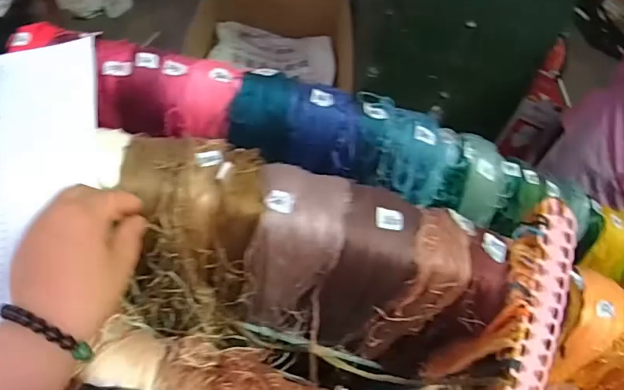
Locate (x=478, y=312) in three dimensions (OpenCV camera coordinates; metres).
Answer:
(0.175, 0.104, 0.459)

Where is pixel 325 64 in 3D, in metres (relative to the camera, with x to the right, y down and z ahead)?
(0.075, -0.479, 1.749)

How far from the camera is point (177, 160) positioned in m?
0.41

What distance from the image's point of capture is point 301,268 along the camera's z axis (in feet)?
1.45

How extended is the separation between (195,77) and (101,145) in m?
0.20

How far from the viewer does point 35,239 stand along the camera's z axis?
0.27 m

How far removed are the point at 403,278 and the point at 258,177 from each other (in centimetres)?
16.0

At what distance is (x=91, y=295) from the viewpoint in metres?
0.27

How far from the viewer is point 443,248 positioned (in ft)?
1.46

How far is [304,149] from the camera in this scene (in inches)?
23.84

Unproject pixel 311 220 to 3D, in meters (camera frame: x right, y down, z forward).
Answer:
(-0.001, 0.022, 0.416)

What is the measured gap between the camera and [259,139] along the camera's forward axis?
23.21 inches

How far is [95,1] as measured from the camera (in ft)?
6.91

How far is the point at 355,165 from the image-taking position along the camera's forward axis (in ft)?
2.05
